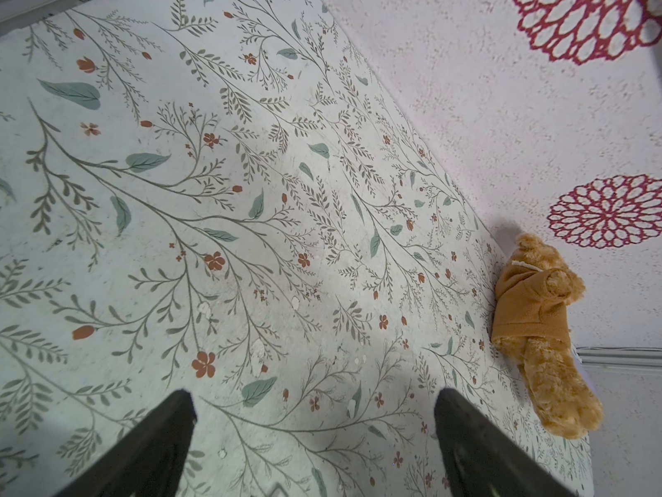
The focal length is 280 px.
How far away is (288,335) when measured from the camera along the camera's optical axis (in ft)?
0.848

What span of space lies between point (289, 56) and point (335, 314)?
0.985 feet

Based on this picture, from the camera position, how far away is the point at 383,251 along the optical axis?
0.374 meters

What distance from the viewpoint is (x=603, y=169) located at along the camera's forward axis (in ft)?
1.549

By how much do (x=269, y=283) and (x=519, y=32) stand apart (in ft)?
1.499

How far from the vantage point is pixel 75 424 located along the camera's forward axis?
0.161 m

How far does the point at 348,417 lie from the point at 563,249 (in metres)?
0.599

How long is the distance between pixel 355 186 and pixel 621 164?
442 mm

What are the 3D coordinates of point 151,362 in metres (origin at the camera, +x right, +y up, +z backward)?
(-0.125, -0.074, -0.190)

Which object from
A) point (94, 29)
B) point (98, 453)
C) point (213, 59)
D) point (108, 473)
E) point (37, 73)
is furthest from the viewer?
point (213, 59)

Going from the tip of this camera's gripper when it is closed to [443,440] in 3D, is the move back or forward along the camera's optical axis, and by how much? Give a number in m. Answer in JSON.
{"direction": "back", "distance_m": 0.020}

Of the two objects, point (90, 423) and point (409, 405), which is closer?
point (90, 423)

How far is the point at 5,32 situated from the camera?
0.180 metres

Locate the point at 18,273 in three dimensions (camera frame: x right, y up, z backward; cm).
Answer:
(-18.7, -1.4, -16.0)

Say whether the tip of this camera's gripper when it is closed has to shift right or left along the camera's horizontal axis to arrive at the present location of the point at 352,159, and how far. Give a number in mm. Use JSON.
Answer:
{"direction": "right", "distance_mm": 31}

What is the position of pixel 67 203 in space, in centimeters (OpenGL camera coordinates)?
(-17.8, 2.9, -18.0)

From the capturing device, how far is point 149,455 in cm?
7.0

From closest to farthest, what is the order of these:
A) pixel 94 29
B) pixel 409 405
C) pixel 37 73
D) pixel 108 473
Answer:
pixel 108 473 < pixel 37 73 < pixel 94 29 < pixel 409 405

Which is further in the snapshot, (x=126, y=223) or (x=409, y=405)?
(x=409, y=405)

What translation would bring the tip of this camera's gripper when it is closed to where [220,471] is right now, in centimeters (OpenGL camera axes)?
(-7.7, -10.2, -10.5)

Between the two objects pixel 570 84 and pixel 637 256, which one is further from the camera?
pixel 637 256

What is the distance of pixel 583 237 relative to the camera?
573mm

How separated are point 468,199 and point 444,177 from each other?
0.351ft

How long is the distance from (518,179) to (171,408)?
0.624 meters

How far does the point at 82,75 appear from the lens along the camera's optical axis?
0.202m

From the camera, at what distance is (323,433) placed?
0.842ft

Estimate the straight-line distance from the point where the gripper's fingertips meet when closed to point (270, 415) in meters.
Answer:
0.164
